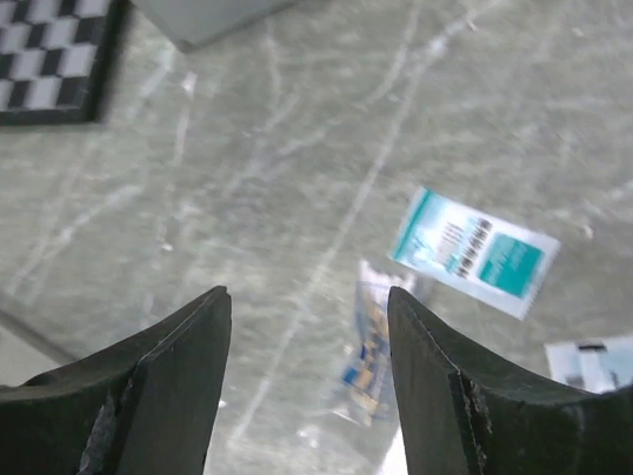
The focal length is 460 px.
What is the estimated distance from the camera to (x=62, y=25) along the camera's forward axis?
50.2cm

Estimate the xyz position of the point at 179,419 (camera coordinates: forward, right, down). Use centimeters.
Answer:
(9.8, -2.9, 3.9)

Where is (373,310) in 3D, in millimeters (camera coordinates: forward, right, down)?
(312, 39, 50)

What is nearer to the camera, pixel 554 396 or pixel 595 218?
pixel 554 396

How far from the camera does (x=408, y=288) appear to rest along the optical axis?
0.317 m

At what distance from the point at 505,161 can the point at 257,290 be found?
0.694ft

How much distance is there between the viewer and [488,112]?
344mm

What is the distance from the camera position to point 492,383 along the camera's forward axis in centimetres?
7.2

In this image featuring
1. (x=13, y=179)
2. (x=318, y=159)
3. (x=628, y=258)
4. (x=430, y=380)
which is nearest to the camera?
(x=430, y=380)

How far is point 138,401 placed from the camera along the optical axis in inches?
3.05

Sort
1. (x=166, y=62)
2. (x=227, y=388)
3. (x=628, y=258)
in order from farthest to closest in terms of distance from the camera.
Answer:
(x=166, y=62) → (x=227, y=388) → (x=628, y=258)

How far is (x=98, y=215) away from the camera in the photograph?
1.461 ft

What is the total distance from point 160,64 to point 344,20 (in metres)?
0.192

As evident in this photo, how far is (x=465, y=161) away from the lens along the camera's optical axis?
13.42 inches

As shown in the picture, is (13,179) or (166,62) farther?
(13,179)

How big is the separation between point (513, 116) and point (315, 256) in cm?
18.0

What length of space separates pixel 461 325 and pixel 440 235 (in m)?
0.064

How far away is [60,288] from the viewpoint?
1.439ft

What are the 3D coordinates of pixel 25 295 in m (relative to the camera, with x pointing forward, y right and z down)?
(0.452, -0.284, 0.057)

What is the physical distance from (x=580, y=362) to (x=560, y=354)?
12 mm

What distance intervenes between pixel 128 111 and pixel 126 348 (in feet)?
1.403

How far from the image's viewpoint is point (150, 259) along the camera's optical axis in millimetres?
413

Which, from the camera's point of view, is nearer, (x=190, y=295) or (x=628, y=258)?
(x=628, y=258)
